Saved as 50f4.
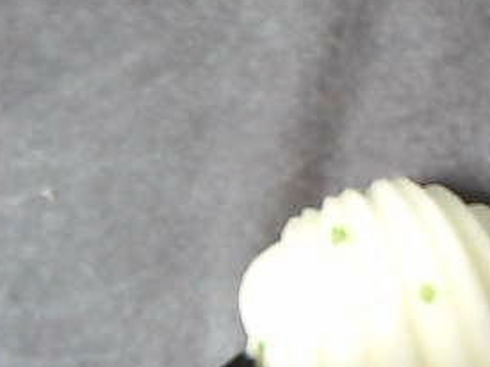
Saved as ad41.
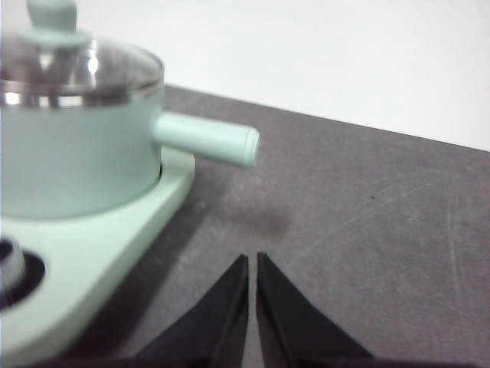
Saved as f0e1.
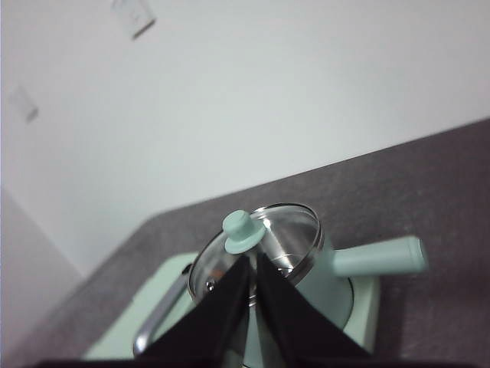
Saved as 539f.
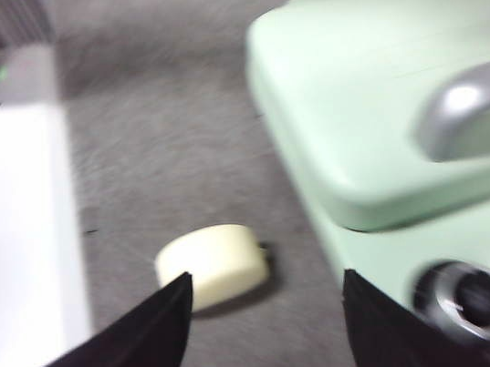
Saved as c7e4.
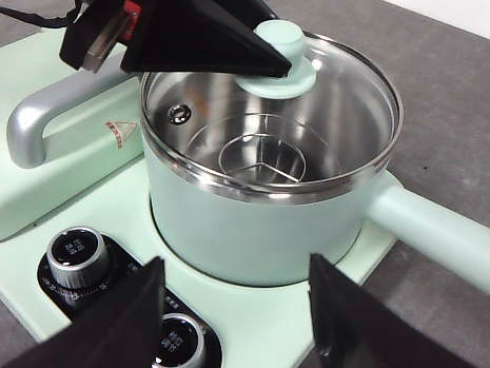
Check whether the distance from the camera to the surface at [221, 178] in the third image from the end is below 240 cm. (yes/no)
yes
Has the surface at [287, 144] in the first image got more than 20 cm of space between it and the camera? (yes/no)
no
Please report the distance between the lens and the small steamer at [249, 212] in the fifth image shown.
24.5 cm
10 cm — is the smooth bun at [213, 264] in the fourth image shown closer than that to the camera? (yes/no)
no
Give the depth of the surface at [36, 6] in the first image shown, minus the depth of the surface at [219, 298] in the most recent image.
-12.0 cm
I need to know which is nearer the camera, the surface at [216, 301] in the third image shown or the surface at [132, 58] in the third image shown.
the surface at [216, 301] in the third image shown
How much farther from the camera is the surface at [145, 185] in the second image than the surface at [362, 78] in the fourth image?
4.7 cm
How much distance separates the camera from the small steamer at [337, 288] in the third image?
33.5 cm
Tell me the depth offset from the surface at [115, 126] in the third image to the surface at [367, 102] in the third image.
-29.5 cm
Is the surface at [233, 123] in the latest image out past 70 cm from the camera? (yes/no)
no
